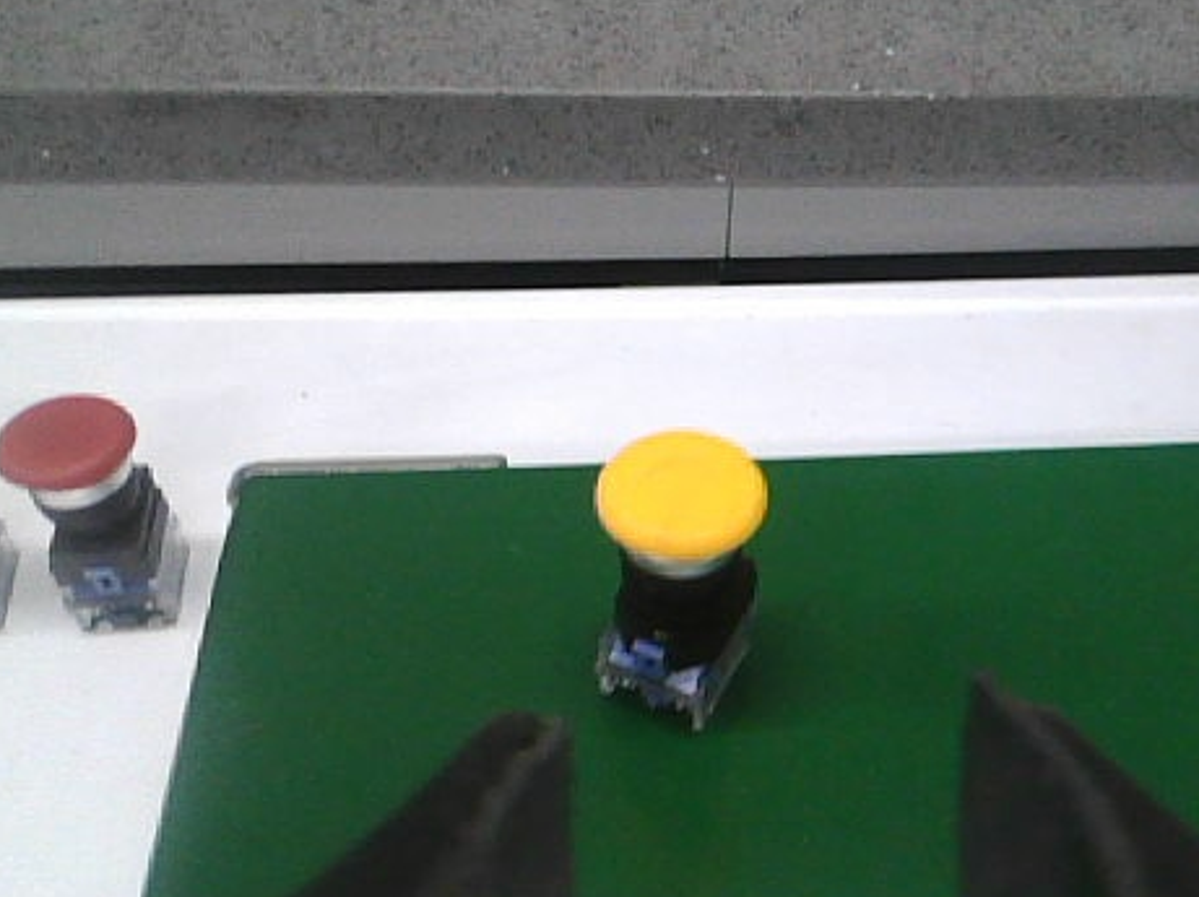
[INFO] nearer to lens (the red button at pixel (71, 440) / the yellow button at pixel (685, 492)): The yellow button.
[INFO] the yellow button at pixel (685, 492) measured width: 3.9 cm.
